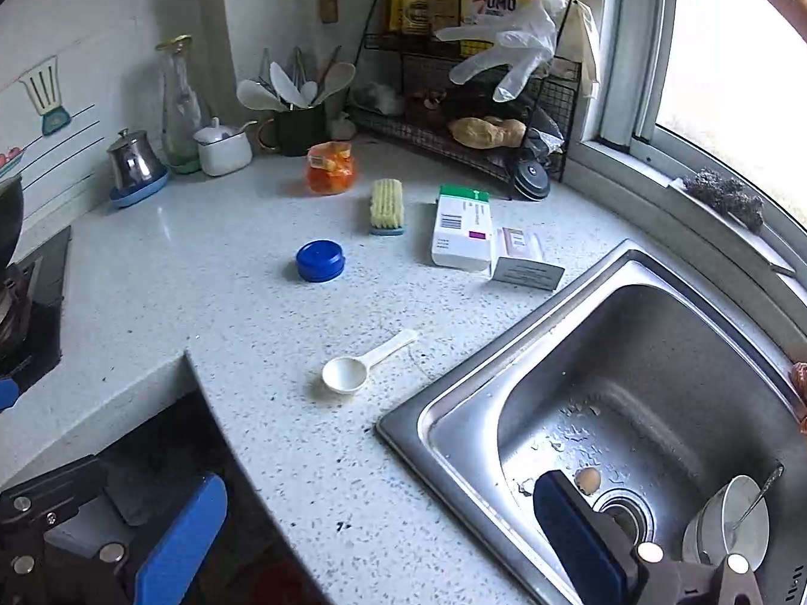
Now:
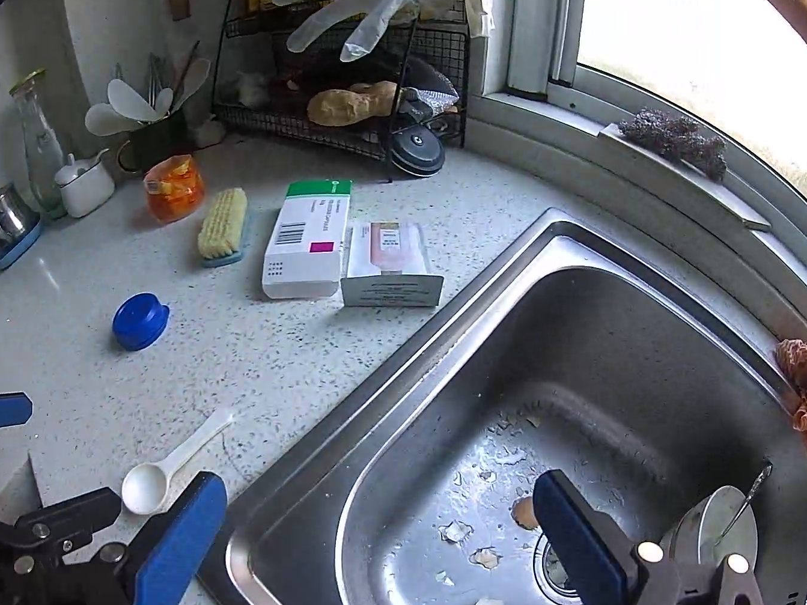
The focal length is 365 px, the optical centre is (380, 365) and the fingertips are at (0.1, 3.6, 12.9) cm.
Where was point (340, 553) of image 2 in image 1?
[492, 447]
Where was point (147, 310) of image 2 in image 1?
[333, 253]
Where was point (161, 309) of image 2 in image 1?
[342, 255]
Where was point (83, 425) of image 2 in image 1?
[261, 330]
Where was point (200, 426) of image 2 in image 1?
[388, 340]
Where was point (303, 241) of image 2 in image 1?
[462, 228]
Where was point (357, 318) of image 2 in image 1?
[501, 288]
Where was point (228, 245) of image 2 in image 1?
[397, 220]
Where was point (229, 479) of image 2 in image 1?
[416, 376]
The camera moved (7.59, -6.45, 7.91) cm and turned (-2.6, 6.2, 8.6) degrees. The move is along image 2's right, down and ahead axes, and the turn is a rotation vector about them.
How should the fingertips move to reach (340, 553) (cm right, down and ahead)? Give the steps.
Same point in image 1: (492, 447)
Lens distortion: too large to triangulate
Estimated depth ≈ 15.7 cm
Right of the camera ≈ -1.9 cm
Down from the camera ≈ 9.0 cm
From the fingertips = (right, down, depth) - fingertips = (-1.9, 9.0, 15.7) - (0.1, 3.6, 12.9) = (-2.0, 5.4, 2.8) cm
Would the fingertips close on that exact spot? no
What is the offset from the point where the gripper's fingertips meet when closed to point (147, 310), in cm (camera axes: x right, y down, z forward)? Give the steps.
Same point in image 1: (333, 253)
Lens distortion: too large to triangulate
Estimated depth ≈ 21.7 cm
Right of the camera ≈ -16.5 cm
Down from the camera ≈ -3.9 cm
From the fingertips = (right, down, depth) - fingertips = (-16.5, -3.9, 21.7) - (0.1, 3.6, 12.9) = (-16.6, -7.5, 8.8) cm
Would the fingertips close on that exact spot? no
